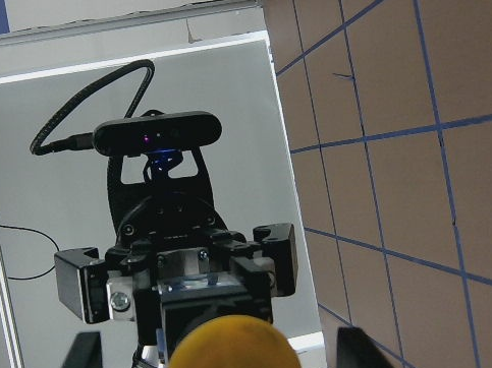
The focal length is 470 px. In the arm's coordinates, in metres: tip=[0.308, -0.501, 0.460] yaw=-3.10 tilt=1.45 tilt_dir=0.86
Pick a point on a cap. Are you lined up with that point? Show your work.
Cap: at (233, 366)
Going straight down, the gripper lands: right of the image
Error right in the image ≈ 0.011 m, after correcting for the viewing angle (in raw pixels, the point is left of the landing spot)
Error up in the image ≈ 0.015 m
Image right, in the arm's axes = (cos(yaw), sin(yaw)) = (cos(-3.10), sin(-3.10)) = (-0.999, -0.042)
Image up, in the arm's axes = (-sin(yaw), cos(yaw)) = (0.042, -0.999)
Move = error right * image right + error up * image up = 0.011 * (-0.999, -0.042) + 0.015 * (0.042, -0.999) = (-0.010, -0.015) m
Goal = tip + move = (0.308, -0.501) + (-0.010, -0.015) = (0.298, -0.516) m
Length of the move = sqrt((-0.010)^2 + (-0.015)^2) = 0.018 m
Lined up (within 0.02 m)? 0.018 < 0.02, so yes
